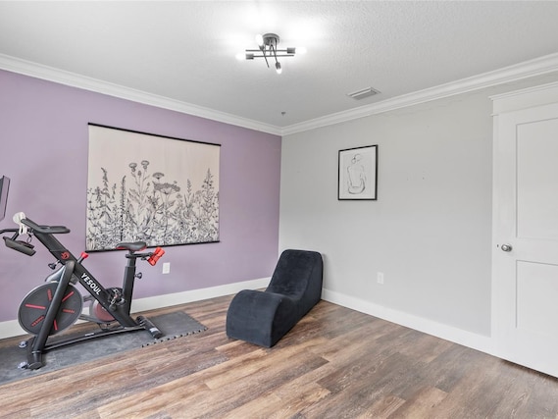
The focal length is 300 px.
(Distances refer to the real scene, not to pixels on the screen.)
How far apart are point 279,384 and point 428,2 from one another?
2.62 meters

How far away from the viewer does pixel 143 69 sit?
2.72 metres

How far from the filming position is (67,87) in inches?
116

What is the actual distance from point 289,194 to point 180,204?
1654mm

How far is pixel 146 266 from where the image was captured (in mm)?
3468

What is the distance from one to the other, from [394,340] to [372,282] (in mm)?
785

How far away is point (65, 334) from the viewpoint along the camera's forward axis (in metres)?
2.80

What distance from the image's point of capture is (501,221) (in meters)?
2.55

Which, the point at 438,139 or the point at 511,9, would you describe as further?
the point at 438,139

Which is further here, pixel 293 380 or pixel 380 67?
pixel 380 67

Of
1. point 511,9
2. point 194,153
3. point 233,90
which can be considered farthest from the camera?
point 194,153

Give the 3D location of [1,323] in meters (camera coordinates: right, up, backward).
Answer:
(-2.46, -1.01, -2.68)

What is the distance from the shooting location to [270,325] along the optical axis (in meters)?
2.64

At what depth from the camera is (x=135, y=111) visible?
11.0 feet

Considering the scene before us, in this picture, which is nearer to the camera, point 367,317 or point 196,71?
point 196,71

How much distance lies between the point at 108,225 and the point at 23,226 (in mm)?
880

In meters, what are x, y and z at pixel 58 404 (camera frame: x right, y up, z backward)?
(-1.34, -1.19, -1.83)

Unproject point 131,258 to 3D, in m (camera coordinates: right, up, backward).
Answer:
(-1.41, -0.47, -2.88)

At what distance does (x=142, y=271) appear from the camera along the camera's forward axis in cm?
344

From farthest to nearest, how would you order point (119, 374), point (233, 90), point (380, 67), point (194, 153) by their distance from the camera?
1. point (194, 153)
2. point (233, 90)
3. point (380, 67)
4. point (119, 374)

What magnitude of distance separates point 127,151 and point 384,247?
10.1ft

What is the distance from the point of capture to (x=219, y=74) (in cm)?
278

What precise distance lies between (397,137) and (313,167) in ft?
4.17
